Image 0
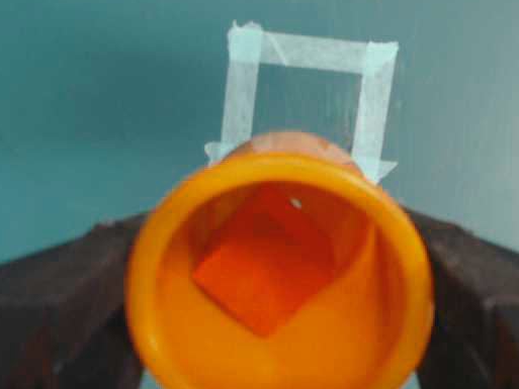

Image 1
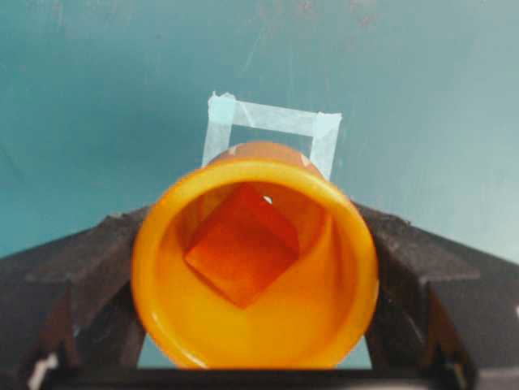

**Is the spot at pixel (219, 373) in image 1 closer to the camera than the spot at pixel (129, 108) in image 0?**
Yes

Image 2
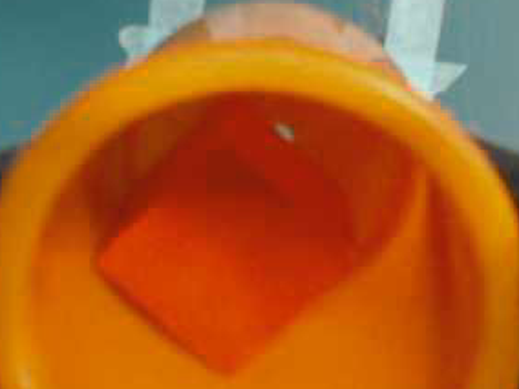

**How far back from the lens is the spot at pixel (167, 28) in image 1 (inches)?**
8.8

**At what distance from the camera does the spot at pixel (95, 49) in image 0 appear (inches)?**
9.0

